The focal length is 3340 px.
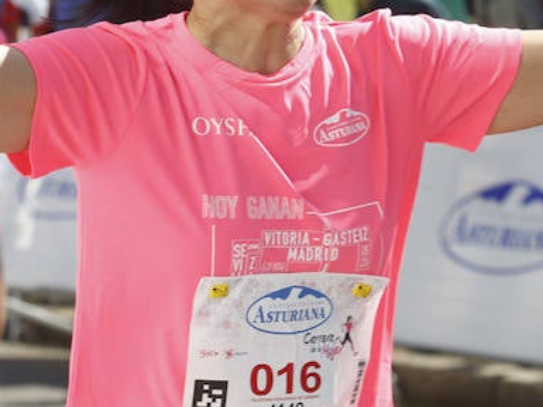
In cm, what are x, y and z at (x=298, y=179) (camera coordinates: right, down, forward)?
(4, -4, 513)

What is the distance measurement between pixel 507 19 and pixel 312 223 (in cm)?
1168

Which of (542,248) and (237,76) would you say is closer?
(237,76)

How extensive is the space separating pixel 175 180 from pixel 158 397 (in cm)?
33

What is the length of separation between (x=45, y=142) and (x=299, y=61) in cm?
50

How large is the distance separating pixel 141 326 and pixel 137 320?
11mm

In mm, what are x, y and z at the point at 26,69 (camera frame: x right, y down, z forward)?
(-369, -201, 5016)

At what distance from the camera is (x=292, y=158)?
16.9 feet

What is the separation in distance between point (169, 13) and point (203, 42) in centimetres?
65

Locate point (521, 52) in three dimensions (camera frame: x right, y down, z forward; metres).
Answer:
(0.40, -0.24, 5.42)

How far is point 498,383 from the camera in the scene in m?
13.3

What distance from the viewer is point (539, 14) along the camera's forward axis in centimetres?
1684

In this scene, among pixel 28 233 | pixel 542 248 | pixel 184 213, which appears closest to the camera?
pixel 184 213

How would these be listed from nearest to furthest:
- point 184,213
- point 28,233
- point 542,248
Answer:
1. point 184,213
2. point 542,248
3. point 28,233

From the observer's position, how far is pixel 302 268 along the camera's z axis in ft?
16.9

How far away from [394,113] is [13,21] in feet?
42.9

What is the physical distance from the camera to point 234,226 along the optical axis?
5076 millimetres

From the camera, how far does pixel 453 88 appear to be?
544 cm

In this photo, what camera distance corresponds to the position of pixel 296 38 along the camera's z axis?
5383 mm

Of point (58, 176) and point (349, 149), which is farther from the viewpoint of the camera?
point (58, 176)

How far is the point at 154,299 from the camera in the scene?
16.7 ft

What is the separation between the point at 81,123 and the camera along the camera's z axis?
5.07 meters

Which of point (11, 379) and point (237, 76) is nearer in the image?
point (237, 76)
